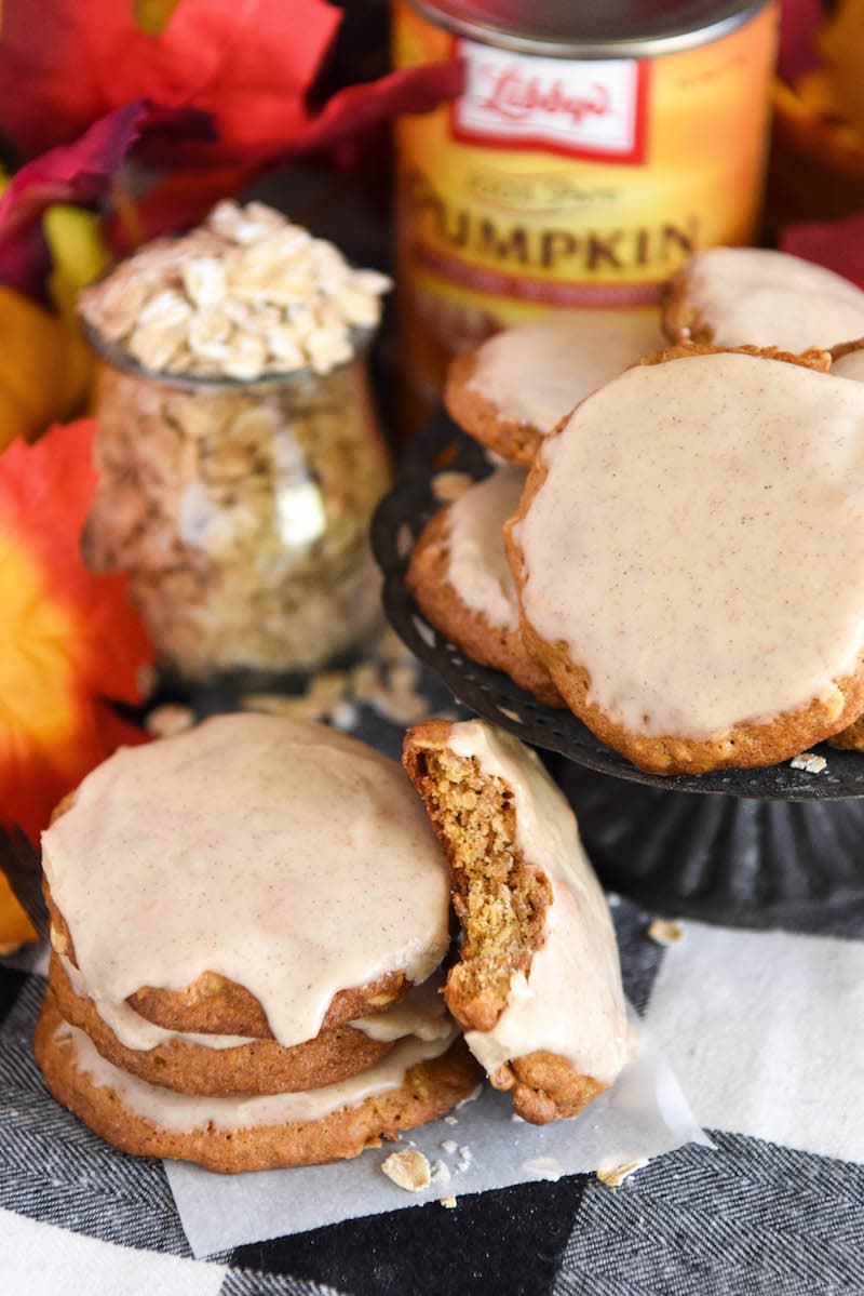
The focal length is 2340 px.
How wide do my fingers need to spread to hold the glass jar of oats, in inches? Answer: ~2.4 in
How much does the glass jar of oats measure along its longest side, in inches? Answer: ~4.0 in
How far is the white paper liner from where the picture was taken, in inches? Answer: ~16.9 in
